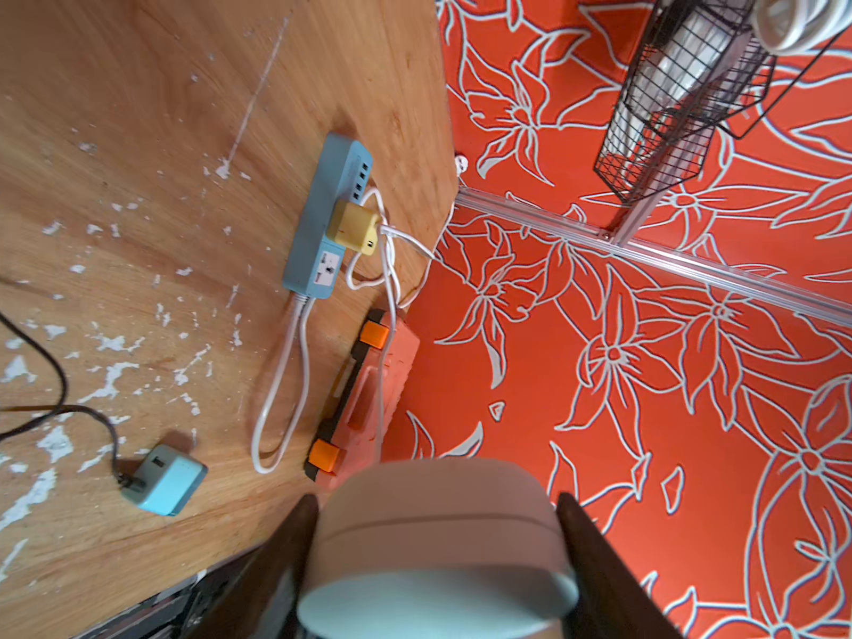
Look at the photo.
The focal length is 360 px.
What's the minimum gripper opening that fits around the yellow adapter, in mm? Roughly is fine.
49 millimeters
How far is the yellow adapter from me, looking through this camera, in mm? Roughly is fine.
356 millimeters
